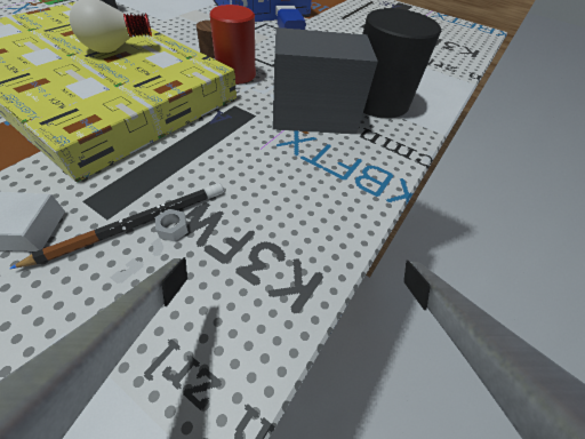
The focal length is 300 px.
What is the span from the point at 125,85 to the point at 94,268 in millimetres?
142

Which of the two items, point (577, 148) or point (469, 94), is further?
point (577, 148)

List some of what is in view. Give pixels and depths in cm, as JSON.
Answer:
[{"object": "nut", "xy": [168, 220], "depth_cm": 17.9}, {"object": "bulb", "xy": [105, 25], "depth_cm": 22.8}, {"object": "box", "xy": [99, 90], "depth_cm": 21.6}, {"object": "block", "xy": [27, 220], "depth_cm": 15.7}, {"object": "pencil", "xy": [117, 226], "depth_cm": 17.0}, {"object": "cylinder", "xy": [398, 58], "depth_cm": 22.9}]

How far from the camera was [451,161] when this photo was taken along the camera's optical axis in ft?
5.163

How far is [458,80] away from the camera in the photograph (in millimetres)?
327

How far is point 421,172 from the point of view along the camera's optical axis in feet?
0.751

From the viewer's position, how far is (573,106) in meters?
2.040

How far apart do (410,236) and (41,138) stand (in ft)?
4.107

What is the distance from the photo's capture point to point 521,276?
1.169 m

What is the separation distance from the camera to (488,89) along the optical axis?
210.0cm

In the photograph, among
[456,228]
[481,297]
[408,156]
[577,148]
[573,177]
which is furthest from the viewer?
[577,148]

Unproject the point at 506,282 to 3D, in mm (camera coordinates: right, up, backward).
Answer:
(816, -241, -1145)

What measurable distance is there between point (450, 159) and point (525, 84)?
49.50 inches

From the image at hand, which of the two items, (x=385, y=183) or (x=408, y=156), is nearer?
(x=385, y=183)

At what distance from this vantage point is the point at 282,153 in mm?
230

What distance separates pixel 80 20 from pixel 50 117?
8.6 cm

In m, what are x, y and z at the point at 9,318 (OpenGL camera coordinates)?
(-0.133, -0.047, -0.142)

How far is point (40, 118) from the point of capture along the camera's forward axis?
7.57 inches
